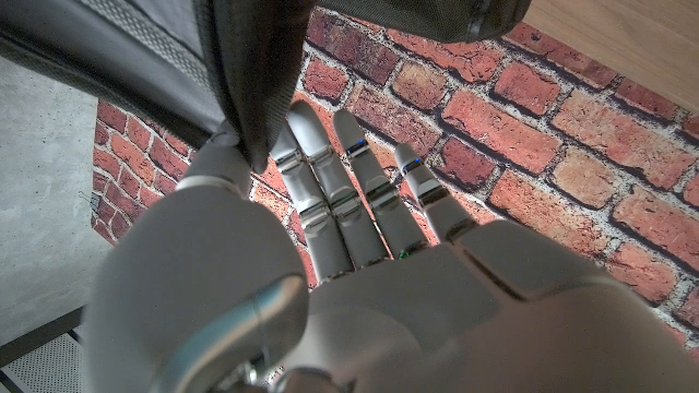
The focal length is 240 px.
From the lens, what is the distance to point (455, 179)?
1.381ft

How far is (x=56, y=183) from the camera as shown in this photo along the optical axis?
0.79 metres

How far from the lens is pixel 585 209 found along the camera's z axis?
38.1cm

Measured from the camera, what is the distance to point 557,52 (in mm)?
369

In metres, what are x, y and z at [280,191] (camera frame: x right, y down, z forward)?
(-0.140, -0.023, 0.531)

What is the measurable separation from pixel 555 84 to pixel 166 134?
31.97 inches

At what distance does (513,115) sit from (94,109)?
1.13 meters

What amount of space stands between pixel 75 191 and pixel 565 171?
136.4cm

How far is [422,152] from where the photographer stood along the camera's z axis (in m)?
0.43

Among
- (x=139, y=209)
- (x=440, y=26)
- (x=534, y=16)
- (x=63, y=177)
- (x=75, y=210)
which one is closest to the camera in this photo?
(x=440, y=26)

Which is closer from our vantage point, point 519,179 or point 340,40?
point 519,179

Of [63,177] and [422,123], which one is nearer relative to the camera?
[422,123]

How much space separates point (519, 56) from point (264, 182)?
1.663 ft

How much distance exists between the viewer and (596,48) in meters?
0.34

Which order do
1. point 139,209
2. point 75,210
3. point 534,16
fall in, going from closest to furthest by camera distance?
point 534,16
point 139,209
point 75,210

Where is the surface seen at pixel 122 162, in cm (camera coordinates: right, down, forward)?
(-63.3, -10.7, 69.6)

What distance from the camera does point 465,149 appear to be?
41.3cm

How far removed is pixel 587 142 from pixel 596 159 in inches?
1.12

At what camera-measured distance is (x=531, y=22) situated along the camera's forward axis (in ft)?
1.20

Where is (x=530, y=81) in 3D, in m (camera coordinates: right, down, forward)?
(0.292, -0.175, 0.381)

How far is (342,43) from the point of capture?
446 millimetres

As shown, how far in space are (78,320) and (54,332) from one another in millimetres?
71

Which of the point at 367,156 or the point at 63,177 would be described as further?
the point at 63,177
